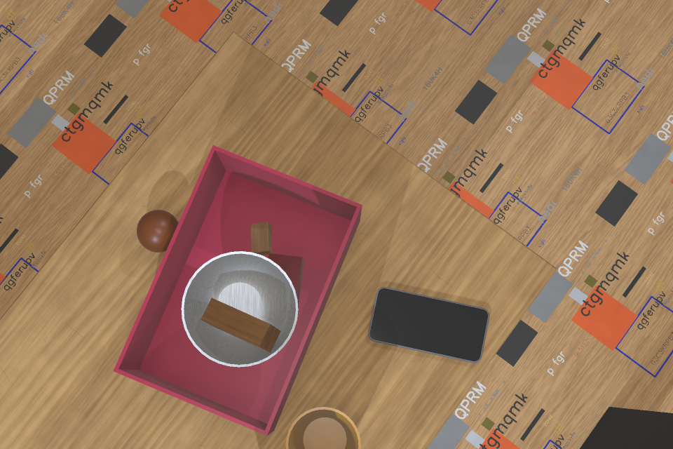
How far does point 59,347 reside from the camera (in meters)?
1.261

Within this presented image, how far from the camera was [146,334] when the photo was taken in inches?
47.64

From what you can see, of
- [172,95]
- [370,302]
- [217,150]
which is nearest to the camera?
[217,150]

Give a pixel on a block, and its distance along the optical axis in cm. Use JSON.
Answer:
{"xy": [261, 238], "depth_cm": 122.3}

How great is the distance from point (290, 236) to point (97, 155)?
99.7cm

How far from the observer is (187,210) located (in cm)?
116.7

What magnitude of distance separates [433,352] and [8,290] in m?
1.196

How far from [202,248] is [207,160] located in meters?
0.152

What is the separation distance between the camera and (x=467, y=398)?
2.048 metres

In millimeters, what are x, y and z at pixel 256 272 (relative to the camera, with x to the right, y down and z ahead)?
(-102, 61, 1202)

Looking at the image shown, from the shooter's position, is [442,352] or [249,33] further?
[249,33]

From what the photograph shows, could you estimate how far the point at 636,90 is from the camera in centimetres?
215.7

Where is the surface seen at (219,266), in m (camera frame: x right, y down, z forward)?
(-0.146, 0.052, 1.185)

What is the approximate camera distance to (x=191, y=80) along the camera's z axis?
2.166 metres

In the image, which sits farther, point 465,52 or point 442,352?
point 465,52

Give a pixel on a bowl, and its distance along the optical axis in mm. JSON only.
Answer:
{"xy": [245, 294], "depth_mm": 1210}

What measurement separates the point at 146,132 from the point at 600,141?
1.023m

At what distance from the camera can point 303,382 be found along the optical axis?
125.2cm

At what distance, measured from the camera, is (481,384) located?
2053 millimetres
